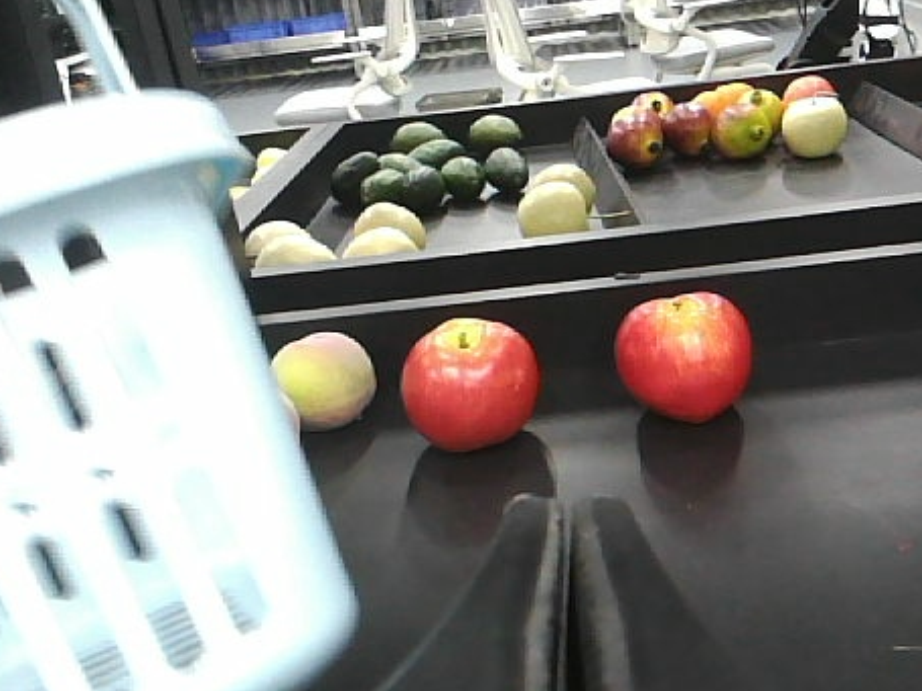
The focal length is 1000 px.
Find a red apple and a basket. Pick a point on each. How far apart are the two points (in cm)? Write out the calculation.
Red apple: pixel (473, 377), depth ~ 68.5 cm
Basket: pixel (75, 503), depth ~ 27.5 cm
Difference across the image ~ 7.2 cm
Depth difference = 68.5 - 27.5 = 41.0 cm
Total distance = sqrt(difference across the image**2 + depth difference**2) = sqrt(7.2**2 + 41.0**2) = 41.6 cm
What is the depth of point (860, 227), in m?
0.903
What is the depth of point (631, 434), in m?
0.724
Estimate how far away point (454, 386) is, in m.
0.684
